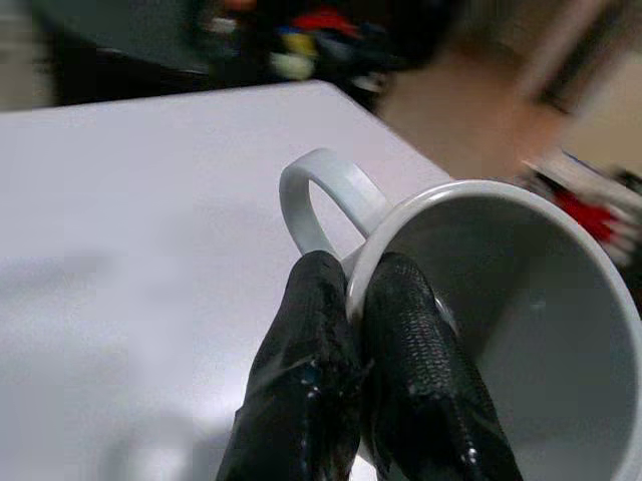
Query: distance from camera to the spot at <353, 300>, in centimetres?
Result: 7.8 centimetres
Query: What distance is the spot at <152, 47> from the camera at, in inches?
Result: 34.6 inches
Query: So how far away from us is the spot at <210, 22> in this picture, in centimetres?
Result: 98.5 centimetres
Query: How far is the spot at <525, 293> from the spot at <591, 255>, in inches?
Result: 0.9 inches
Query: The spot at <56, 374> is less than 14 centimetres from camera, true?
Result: no
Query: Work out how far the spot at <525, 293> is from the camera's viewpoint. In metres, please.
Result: 0.121 metres
